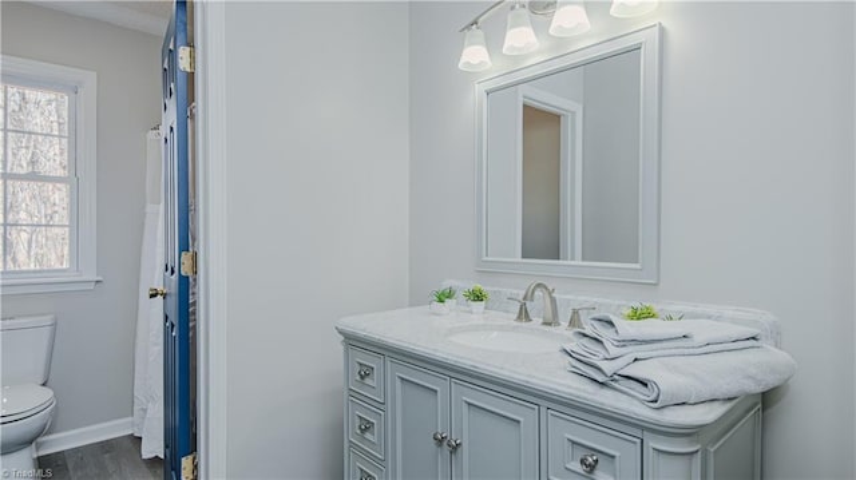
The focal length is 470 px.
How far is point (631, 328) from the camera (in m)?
0.972
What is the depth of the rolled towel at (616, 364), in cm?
93.5
